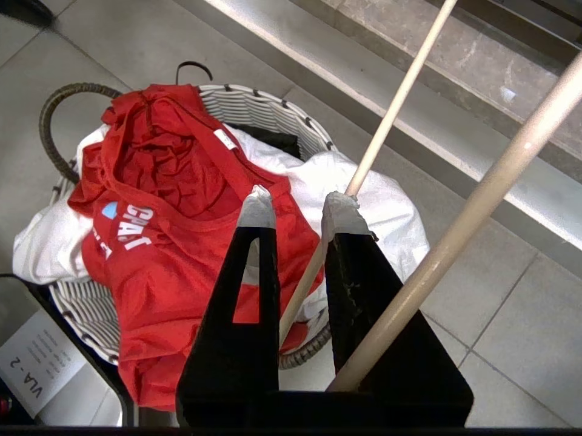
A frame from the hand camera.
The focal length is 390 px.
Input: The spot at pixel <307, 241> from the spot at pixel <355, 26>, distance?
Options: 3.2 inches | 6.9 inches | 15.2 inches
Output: 15.2 inches
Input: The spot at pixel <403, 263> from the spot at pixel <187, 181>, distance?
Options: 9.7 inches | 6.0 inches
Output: 9.7 inches
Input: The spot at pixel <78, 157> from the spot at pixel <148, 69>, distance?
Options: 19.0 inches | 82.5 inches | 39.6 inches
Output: 19.0 inches
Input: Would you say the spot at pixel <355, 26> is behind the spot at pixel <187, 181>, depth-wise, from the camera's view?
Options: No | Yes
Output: Yes
